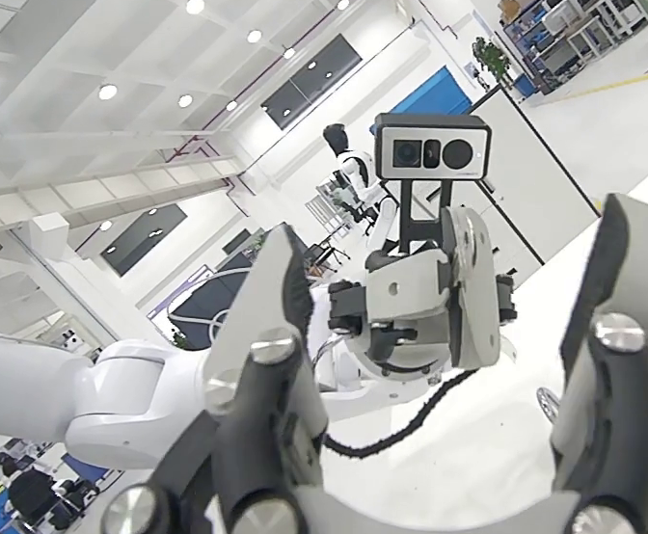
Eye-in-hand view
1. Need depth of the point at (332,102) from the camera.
575 centimeters
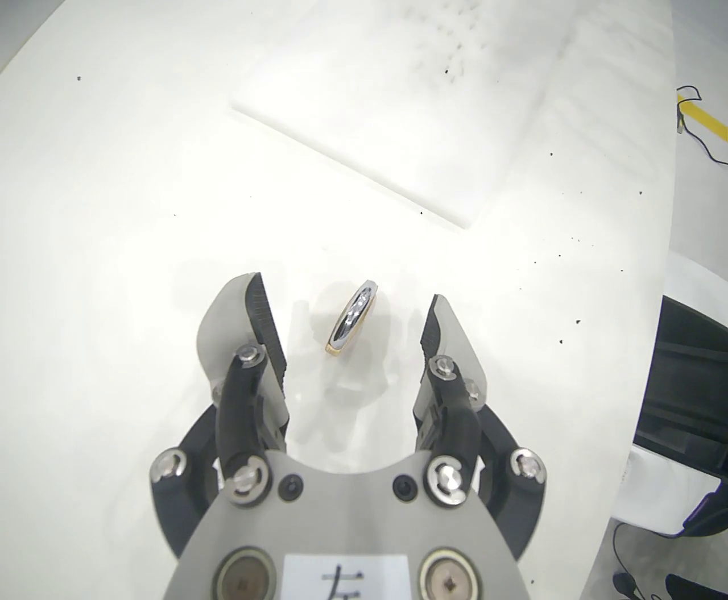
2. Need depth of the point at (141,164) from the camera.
18 centimeters
